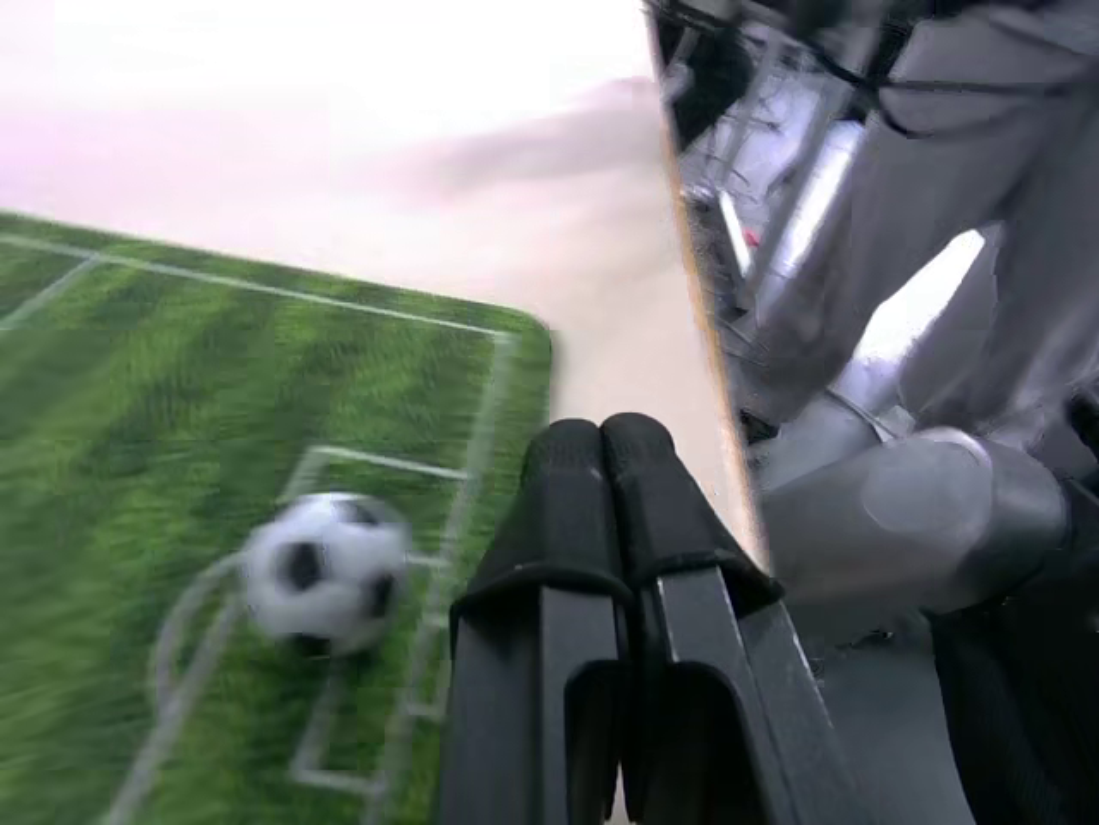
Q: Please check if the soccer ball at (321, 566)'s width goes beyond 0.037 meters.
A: no
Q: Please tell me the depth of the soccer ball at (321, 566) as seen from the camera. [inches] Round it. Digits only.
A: 4
